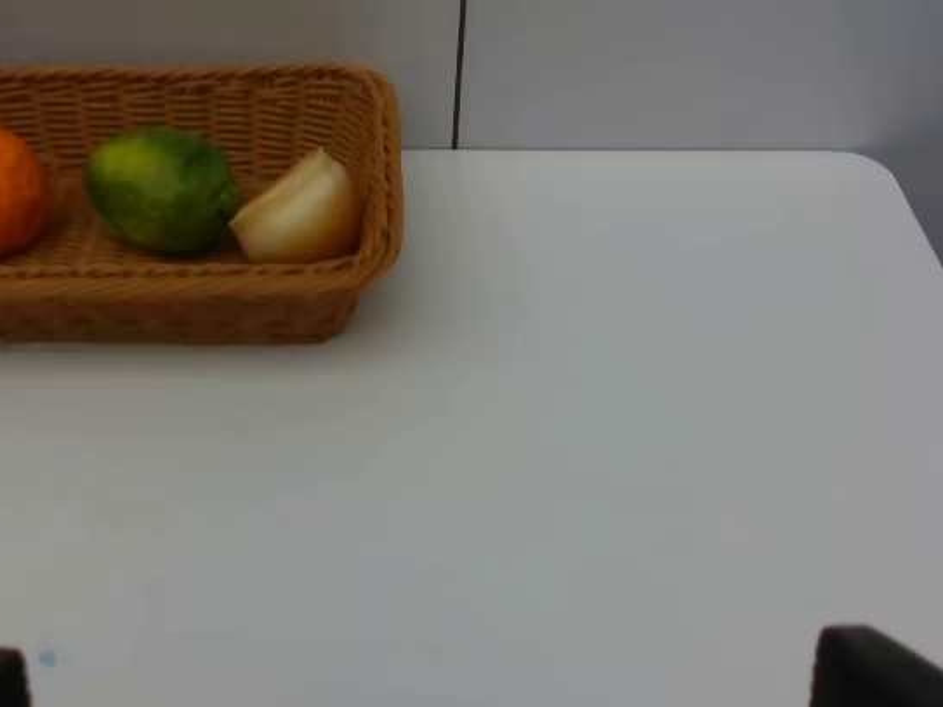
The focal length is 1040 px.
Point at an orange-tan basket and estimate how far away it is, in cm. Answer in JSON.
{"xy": [80, 287], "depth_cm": 48.2}
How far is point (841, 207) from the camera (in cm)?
63.8
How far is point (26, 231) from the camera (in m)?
0.559
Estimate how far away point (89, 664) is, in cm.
41.7
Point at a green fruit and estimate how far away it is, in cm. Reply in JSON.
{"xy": [162, 186], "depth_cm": 53.4}
